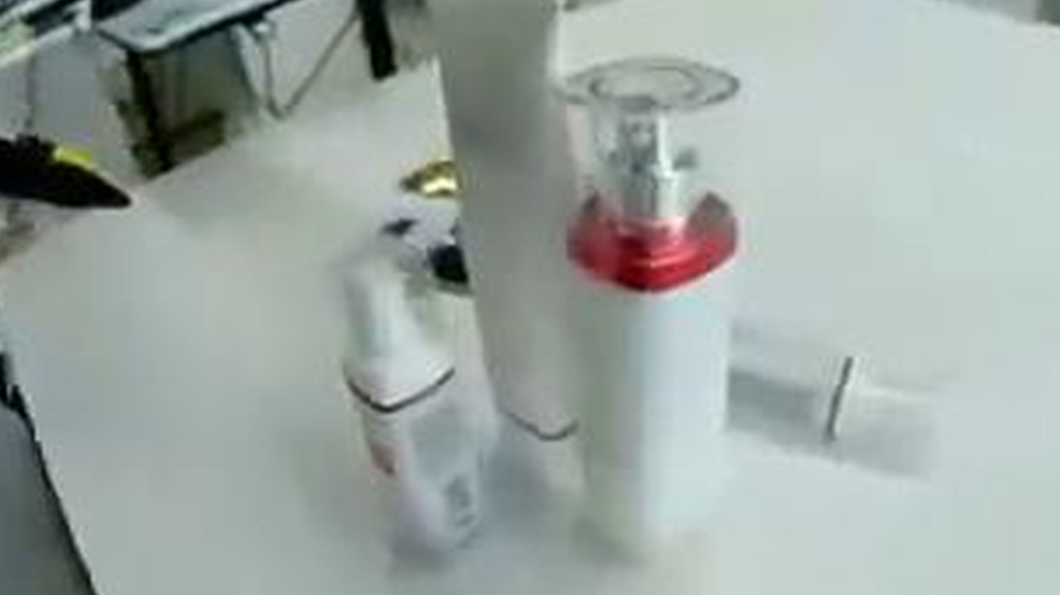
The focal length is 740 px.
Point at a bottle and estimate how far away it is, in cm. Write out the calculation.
Pixel: (400, 376)
Edge pixels: (362, 422), (462, 390)
Apparent size = √((462 − 362)² + (422 − 390)²) = 105 px
Real size ≈ 3.2 cm
Distance = focal length × real size / apparent size = 740 × 3.2 / 105 = 22.6 cm
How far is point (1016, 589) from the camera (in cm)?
21.3
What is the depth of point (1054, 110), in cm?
55.5
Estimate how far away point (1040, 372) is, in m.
0.299
